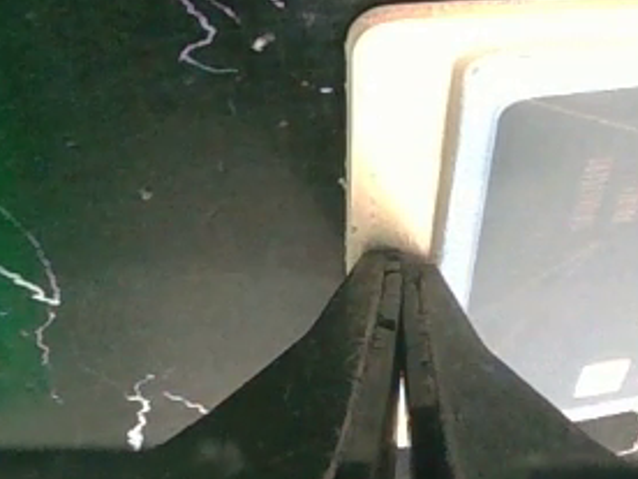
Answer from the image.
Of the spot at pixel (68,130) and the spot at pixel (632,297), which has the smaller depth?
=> The spot at pixel (68,130)
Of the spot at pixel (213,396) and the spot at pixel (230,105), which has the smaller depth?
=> The spot at pixel (230,105)
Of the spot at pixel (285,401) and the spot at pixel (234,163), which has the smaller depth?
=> The spot at pixel (285,401)
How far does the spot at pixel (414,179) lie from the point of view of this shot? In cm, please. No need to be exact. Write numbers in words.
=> Thirteen centimetres
